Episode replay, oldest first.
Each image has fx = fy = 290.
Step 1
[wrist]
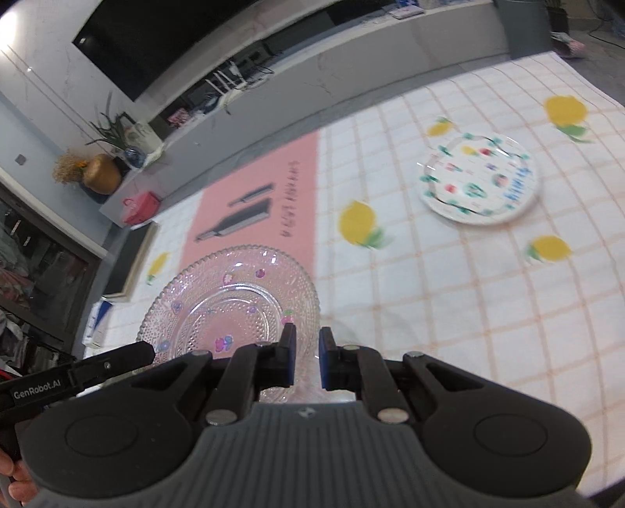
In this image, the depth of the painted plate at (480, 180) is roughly 28 cm.
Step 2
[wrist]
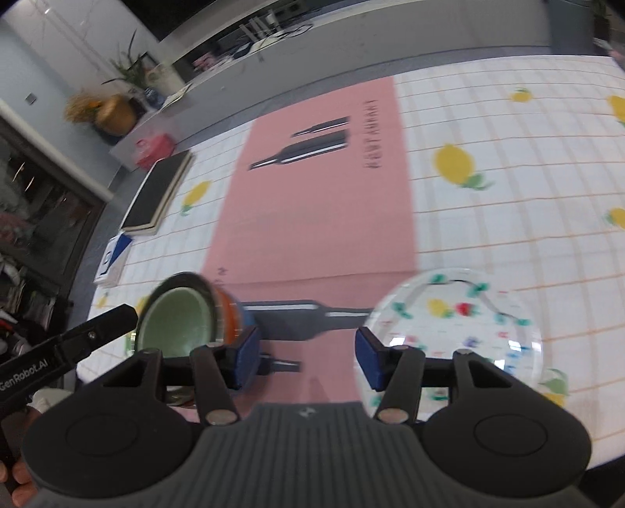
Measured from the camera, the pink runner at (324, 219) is 35 cm away.
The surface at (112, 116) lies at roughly 166 cm from the camera.
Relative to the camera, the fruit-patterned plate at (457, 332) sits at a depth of 21 cm.
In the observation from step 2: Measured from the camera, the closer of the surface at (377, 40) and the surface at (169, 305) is the surface at (169, 305).
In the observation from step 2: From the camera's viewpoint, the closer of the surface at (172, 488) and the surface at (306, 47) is the surface at (172, 488).
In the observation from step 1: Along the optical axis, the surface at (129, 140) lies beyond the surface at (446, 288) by 149 cm.
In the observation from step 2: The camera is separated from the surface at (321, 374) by 27 cm.
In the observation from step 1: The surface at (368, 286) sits 30 cm from the camera.
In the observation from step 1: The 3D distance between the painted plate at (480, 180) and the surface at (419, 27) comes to 127 cm.
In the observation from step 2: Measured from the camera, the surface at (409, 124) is 36 cm away.
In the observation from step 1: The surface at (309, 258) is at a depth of 36 cm.
